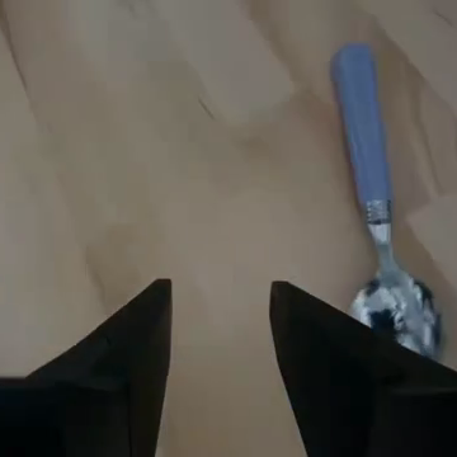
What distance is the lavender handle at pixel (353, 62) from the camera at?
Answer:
Around 20.0 cm.
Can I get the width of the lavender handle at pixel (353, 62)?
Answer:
Around 1.6 cm.
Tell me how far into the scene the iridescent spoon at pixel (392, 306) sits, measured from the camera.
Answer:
Around 16.5 cm.
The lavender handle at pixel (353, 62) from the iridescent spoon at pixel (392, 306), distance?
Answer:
Around 11.8 cm.
